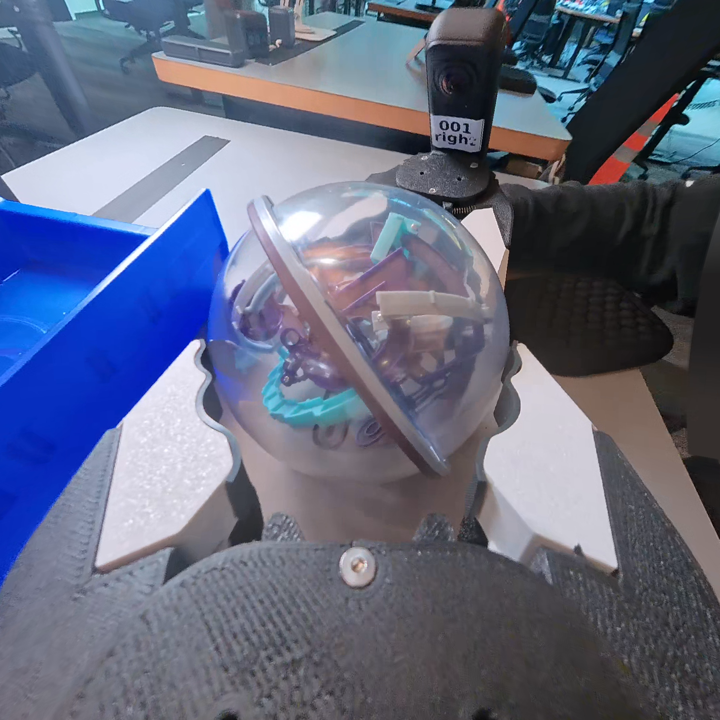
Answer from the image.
depth order the white table seen at (156, 163) vs the blue bin seen at (78, 311) - farther:
white table
distant one of pixel (676, 109), pixel (536, 161):
pixel (676, 109)
pixel (599, 216) z-depth (inches):
12.4
pixel (4, 14) distance to camera (inches):
46.7
